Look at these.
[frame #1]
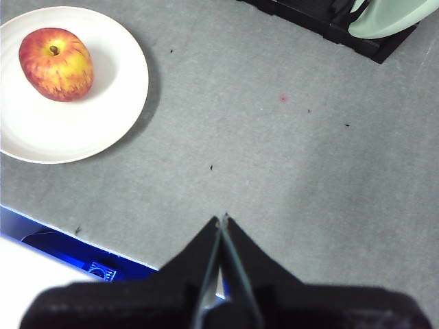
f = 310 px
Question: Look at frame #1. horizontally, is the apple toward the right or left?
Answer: Left

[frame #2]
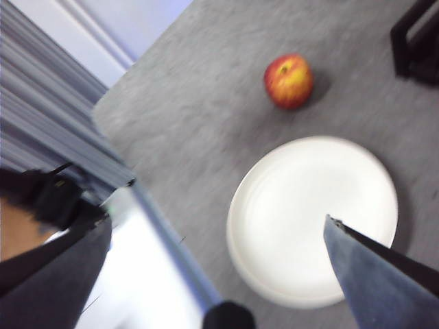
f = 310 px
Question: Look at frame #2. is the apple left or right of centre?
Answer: Right

